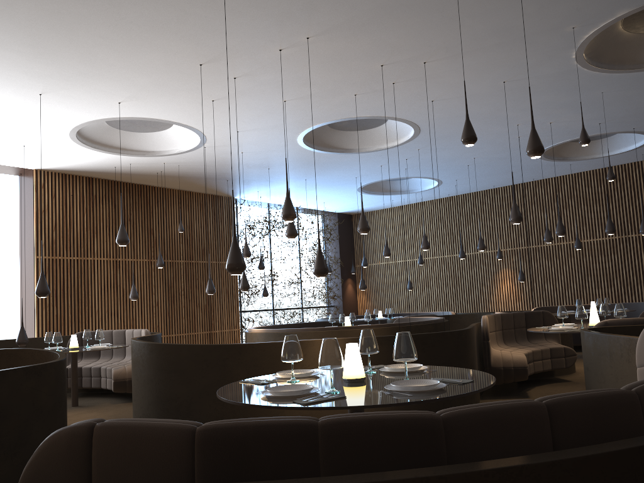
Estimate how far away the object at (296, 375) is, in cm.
383.2
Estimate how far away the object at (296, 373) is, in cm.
383.3
